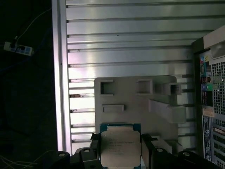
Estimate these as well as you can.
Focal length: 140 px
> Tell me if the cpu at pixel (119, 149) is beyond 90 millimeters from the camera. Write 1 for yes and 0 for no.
1
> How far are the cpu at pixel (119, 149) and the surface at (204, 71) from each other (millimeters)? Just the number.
313
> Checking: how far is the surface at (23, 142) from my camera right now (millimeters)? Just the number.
1170
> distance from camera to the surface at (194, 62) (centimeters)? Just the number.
35.7
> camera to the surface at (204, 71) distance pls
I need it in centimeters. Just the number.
34.1
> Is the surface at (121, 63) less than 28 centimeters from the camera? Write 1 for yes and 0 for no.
0
